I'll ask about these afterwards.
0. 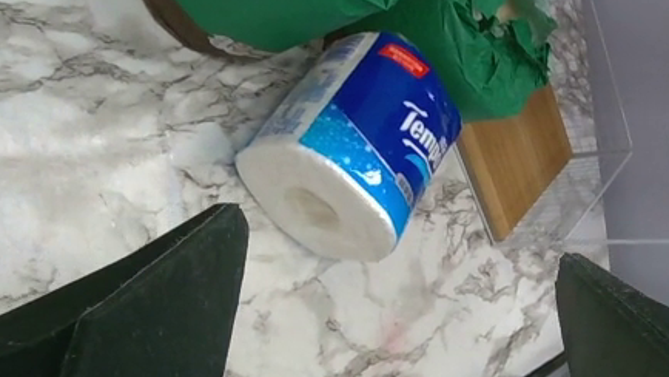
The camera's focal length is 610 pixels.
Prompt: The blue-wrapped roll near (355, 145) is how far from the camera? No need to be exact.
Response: About 34 cm.

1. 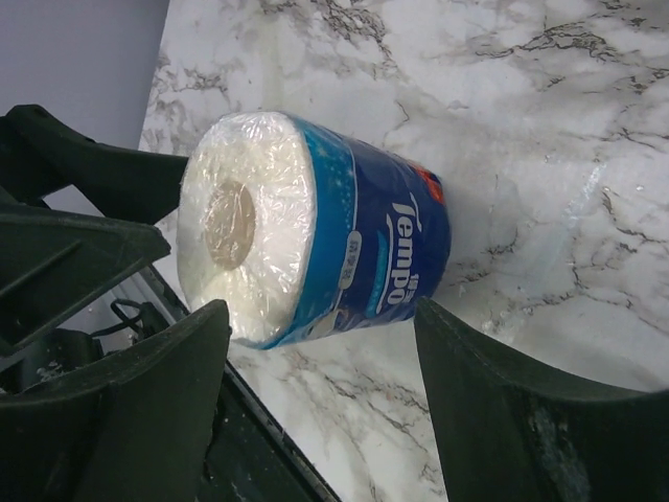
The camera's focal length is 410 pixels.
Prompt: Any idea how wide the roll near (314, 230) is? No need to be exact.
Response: About 10 cm.

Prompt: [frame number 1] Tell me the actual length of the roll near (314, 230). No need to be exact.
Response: About 14 cm.

